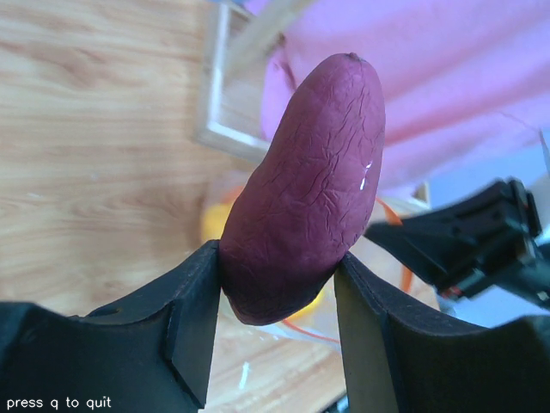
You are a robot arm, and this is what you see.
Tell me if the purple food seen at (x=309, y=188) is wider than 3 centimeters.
Yes.
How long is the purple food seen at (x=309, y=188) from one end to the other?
11.0 centimeters.
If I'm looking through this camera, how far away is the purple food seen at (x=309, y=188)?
11.6 centimeters.
